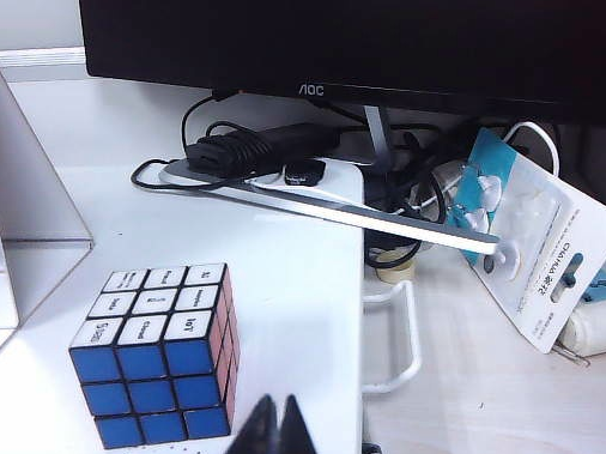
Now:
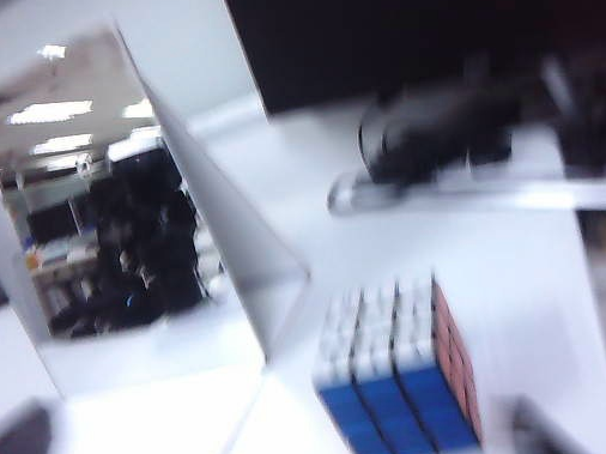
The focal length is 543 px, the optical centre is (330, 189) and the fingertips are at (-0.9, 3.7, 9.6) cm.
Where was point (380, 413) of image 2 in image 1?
[135, 388]
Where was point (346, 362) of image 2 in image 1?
[112, 337]
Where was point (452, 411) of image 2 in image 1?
[209, 391]
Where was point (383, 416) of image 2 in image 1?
[138, 390]
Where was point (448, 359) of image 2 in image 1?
[219, 340]
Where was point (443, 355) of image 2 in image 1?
[216, 336]
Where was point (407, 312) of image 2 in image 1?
[190, 296]
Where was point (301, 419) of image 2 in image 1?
[44, 390]
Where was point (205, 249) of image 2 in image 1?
out of view
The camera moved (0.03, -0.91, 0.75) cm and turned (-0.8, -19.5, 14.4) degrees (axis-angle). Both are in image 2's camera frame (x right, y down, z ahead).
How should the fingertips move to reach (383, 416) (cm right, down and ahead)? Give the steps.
In image 1: (138, 390)
Lens distortion: small
With the camera's turn undone = (138, 390) rotated by (0.8, 19.5, -14.4) degrees = (380, 390)
Disparity in y = 390 - 416 = -26 px
Pixels from centre = 390 - 189 = 201 px
Depth = (focal length × move down - pixels from centre × move ahead) / disparity = (543 × (-0.91) - 201 × 0.75) / (-26) = (-494.13 - 150.75) / (-26) = -644.88 / (-26) = 24.8 cm
Right of the camera = (x - centre x) × depth / focal length = (383 - 330) × 24.8 / 543 = 2.4 cm
Down from the camera = (y - centre y) × depth / focal length = (416 - 189) × 24.8 / 543 = 10.4 cm
From the fingertips = (right, down, depth) - fingertips = (2.4, 10.4, 24.8) - (-0.9, 3.7, 9.6) = (3.3, 6.7, 15.2) cm
Between the fingers? no
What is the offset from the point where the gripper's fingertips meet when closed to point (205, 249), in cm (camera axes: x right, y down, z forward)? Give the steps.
In image 1: out of view, so can't triangulate
Depth ≈ 34.9 cm
Right of the camera = (x - centre x) × depth / focal length = (205 - 330) × 34.9 / 543 = -8.0 cm
Down from the camera = (y - centre y) × depth / focal length = (249 - 189) × 34.9 / 543 = 3.9 cm
From the fingertips = (right, down, depth) - fingertips = (-8.0, 3.9, 34.9) - (-0.9, 3.7, 9.6) = (-7.1, 0.2, 25.3) cm
Between the fingers? no
